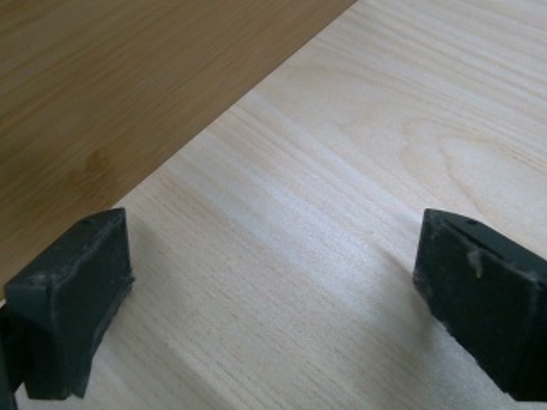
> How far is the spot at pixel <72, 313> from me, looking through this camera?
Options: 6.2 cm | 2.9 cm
6.2 cm
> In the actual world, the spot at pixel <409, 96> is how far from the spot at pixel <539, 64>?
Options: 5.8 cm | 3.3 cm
5.8 cm
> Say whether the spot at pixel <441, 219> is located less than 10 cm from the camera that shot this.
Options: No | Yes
Yes
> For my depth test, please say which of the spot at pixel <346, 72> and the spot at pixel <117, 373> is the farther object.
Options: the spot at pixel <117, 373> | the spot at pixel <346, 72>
the spot at pixel <346, 72>
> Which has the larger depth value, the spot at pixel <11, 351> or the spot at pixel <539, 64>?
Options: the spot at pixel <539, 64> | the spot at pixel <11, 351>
the spot at pixel <539, 64>
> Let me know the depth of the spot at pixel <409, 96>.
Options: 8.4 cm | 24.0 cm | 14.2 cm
14.2 cm
